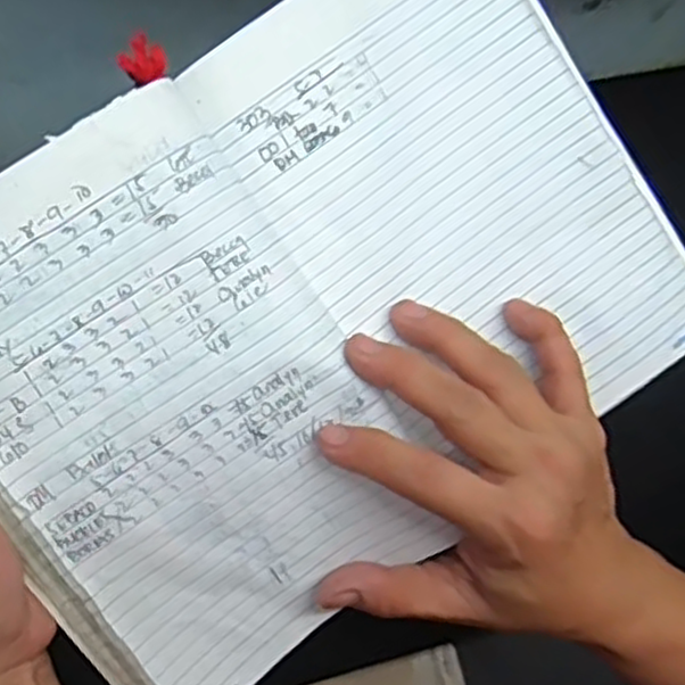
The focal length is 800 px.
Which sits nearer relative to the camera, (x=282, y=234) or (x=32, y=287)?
(x=32, y=287)

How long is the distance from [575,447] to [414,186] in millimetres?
113

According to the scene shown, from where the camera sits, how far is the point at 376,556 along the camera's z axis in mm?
307

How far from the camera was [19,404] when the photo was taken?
0.831ft

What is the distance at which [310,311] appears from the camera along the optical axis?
29.1 centimetres

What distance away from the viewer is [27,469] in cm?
25.6

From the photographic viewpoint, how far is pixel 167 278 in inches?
10.48

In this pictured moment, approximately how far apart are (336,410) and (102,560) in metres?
0.099

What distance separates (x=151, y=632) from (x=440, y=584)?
0.356 feet

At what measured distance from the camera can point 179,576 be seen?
28.1 cm

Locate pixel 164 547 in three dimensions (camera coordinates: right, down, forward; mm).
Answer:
(-65, 74, 277)

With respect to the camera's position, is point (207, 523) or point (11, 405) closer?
point (11, 405)

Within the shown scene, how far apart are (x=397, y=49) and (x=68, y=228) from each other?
13.7cm

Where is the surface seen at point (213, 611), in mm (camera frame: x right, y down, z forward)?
(-49, 100, 287)

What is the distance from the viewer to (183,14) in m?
0.516

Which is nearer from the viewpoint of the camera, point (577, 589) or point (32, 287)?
point (32, 287)

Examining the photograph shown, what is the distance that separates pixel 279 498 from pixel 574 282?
0.146 metres

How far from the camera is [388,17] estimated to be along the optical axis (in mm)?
303

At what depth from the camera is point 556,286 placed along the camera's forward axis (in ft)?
1.097

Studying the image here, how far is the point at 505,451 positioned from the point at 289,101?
0.472 feet

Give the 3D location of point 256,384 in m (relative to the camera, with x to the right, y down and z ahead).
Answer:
(-0.032, 0.015, 0.280)
